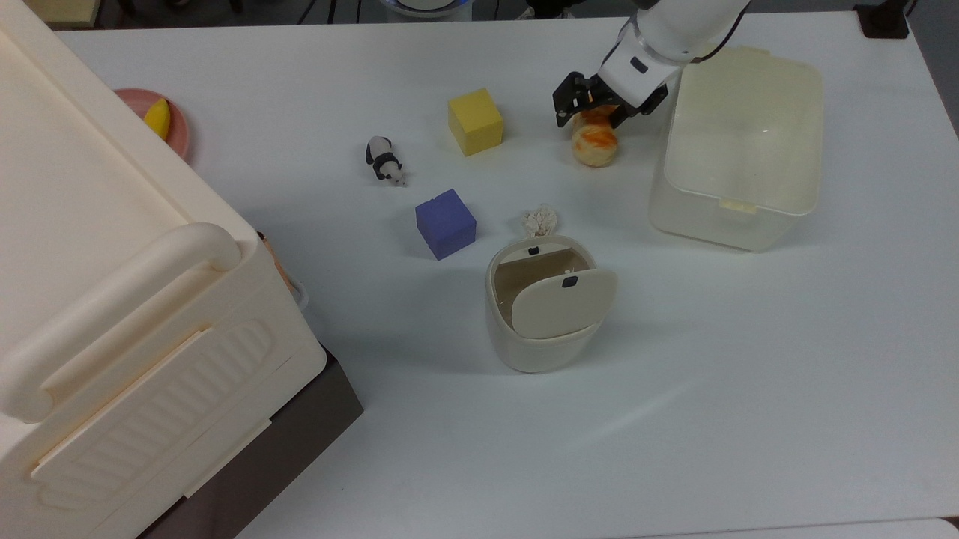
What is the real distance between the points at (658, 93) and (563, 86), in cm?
13.1
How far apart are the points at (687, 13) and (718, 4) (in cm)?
3.3
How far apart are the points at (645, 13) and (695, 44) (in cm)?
6.6
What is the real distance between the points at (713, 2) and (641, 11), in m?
0.10
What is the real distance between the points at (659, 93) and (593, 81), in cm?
9.9
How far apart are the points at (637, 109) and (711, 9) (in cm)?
26.2
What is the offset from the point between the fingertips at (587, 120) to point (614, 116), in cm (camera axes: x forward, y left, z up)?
0.5, -4.1, 0.8
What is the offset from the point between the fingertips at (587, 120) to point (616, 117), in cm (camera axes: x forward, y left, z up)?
0.2, -4.3, 0.5
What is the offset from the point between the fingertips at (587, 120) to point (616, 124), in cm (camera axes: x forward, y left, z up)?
0.2, -4.3, -0.5
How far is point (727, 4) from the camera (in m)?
0.68
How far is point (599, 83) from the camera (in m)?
0.86
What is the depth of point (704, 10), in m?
0.69
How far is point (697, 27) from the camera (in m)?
0.71
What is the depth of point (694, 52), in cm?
76.0
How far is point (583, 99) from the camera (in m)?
0.90
